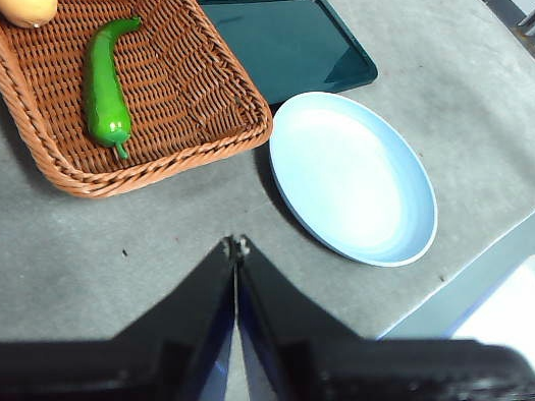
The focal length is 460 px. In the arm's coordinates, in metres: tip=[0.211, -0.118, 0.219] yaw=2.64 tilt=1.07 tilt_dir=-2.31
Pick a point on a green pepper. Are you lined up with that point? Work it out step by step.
Green pepper: at (103, 89)
Spot straight below the gripper: (103, 397)
Gap right in the image ≈ -0.045 m
Gap up in the image ≈ 0.202 m
Image right, in the arm's axes = (cos(yaw), sin(yaw)) = (cos(2.64), sin(2.64)) = (-0.877, 0.481)
Image up, in the arm's axes = (-sin(yaw), cos(yaw)) = (-0.481, -0.877)
Move = gap right × image right + gap up × image up = -0.045 × (-0.877, 0.481) + 0.202 × (-0.481, -0.877) = (-0.058, -0.199) m
New position = tip + move = (0.211, -0.118) + (-0.058, -0.199) = (0.153, -0.317) m
Length of the move = √((-0.058)² + (-0.199)²) = 0.207 m
Lined up (within 0.02 m)? 0.207 ≥ 0.02, so no
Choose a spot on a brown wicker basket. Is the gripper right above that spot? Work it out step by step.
Brown wicker basket: at (208, 64)
Spot straight below the gripper: (103, 397)
Gap right in the image ≈ 0.038 m
Gap up in the image ≈ 0.265 m
Image right, in the arm's axes = (cos(yaw), sin(yaw)) = (cos(2.64), sin(2.64)) = (-0.877, 0.481)
Image up, in the arm's axes = (-sin(yaw), cos(yaw)) = (-0.481, -0.877)
Move = gap right × image right + gap up × image up = 0.038 × (-0.877, 0.481) + 0.265 × (-0.481, -0.877) = (-0.161, -0.214) m
New position = tip + move = (0.211, -0.118) + (-0.161, -0.214) = (0.050, -0.332) m
Length of the move = √((-0.161)² + (-0.214)²) = 0.268 m
Lined up (within 0.02 m)? 0.268 ≥ 0.02, so no
